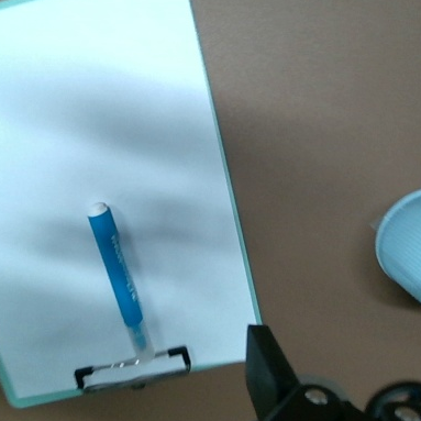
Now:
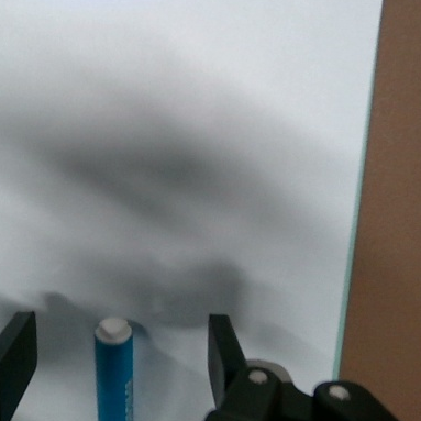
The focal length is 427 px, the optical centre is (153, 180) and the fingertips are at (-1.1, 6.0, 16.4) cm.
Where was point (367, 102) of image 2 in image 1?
[198, 47]
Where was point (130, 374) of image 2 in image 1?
[114, 231]
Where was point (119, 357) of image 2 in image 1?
[102, 222]
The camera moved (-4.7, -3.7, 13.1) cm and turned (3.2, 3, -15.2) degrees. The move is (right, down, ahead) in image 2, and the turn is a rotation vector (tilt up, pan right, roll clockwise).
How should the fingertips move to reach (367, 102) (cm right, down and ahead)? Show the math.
Same point in image 1: (198, 47)
Lens distortion: small
With the camera's turn undone = (198, 47) rotated by (-3.2, -3, 15.2) degrees = (205, 86)
Parallax in x = 205 - 367 = -162 px
Pixels from centre = 205 - 153 = 52 px
Depth = (focal length · move right - pixels from centre · move ahead) / parallax = (427 · (-4.7) - 52 · 13.1) / (-162) = (-2006.9 - 681.2) / (-162) = -2688.1 / (-162) = 16.6 cm
Right of the camera = (x - centre x) · depth / focal length = (367 - 153) · 16.6 / 427 = 8.3 cm
Down from the camera = (y - centre y) · depth / focal length = (102 - 180) · 16.6 / 427 = -3.0 cm
From the fingertips = (right, down, depth) - fingertips = (8.3, -3.0, 16.6) - (-1.1, 6.0, 16.4) = (9.4, -9.0, 0.2) cm
Between the fingers? no
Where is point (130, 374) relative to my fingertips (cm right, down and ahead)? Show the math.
Same point in image 1: (114, 231)
Lens distortion: small
With the camera's turn undone = (114, 231) rotated by (-3.2, -3, 15.2) degrees = (76, 240)
Parallax in y = 240 - 374 = -134 px
Pixels from centre = 240 - 180 = 60 px
Depth = (focal length · move down - pixels from centre · move ahead) / parallax = (427 · (-3.7) - 60 · 13.1) / (-134) = (-1579.9 - 786) / (-134) = -2365.9 / (-134) = 17.7 cm
Right of the camera = (x - centre x) · depth / focal length = (130 - 153) · 17.7 / 427 = -1.0 cm
Down from the camera = (y - centre y) · depth / focal length = (374 - 180) · 17.7 / 427 = 8.0 cm
From the fingertips = (right, down, depth) - fingertips = (-1.0, 8.0, 17.7) - (-1.1, 6.0, 16.4) = (0.1, 2.0, 1.3) cm
Between the fingers? no
